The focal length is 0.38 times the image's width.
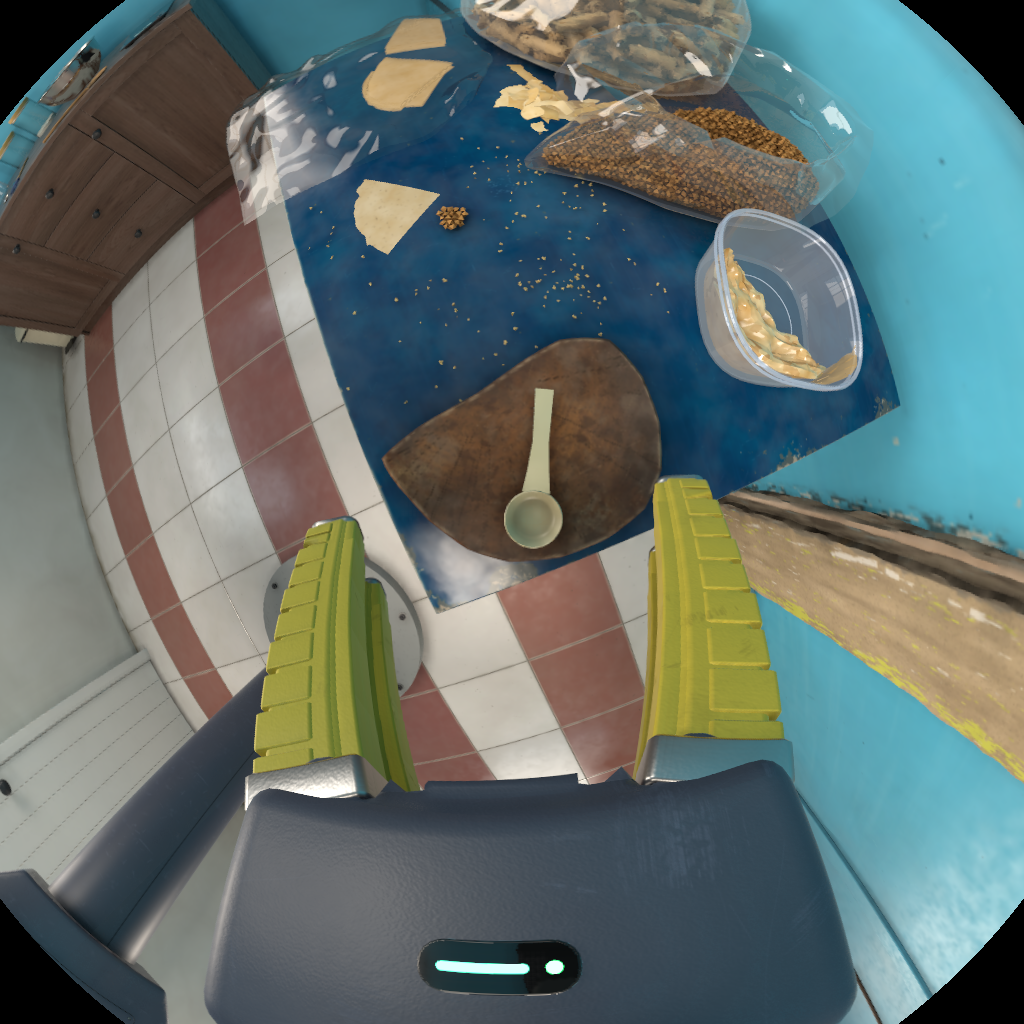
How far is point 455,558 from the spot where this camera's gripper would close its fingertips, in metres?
0.12

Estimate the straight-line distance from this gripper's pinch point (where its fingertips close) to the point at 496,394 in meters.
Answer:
0.10

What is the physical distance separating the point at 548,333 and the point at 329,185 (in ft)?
0.76

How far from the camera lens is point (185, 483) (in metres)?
1.01

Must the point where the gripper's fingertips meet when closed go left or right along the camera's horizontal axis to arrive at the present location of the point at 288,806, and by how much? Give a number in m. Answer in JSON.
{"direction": "left", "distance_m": 0.034}

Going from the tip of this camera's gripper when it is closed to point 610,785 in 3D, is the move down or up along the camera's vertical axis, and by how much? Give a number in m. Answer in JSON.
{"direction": "down", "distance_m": 0.028}

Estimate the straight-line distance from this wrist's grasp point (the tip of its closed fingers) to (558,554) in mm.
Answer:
81

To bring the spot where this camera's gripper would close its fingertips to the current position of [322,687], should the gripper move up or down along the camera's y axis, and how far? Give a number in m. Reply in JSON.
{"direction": "down", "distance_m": 0.023}

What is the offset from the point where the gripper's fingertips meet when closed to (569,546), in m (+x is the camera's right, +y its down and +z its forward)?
(0.034, 0.007, 0.075)

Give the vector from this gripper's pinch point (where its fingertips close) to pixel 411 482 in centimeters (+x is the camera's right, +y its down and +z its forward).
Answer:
(-5.7, -3.0, 7.0)

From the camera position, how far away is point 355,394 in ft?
0.79

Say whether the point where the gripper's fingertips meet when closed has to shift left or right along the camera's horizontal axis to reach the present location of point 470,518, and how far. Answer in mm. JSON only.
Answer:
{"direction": "left", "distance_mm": 23}

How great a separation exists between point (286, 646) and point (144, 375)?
5.645ft

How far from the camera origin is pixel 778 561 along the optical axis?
2.029 feet

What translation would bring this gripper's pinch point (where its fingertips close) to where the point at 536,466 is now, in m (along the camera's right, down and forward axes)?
(0.014, -0.038, 0.059)

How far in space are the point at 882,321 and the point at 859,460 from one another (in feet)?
0.63

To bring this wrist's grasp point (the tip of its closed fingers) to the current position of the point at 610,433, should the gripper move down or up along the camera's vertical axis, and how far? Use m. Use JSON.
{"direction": "up", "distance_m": 0.058}

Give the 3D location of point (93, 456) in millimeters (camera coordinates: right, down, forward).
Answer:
(-1908, -253, 1000)

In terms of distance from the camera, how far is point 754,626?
6.8 centimetres

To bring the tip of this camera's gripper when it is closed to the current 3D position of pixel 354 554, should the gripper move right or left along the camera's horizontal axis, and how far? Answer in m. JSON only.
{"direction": "left", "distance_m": 0.050}
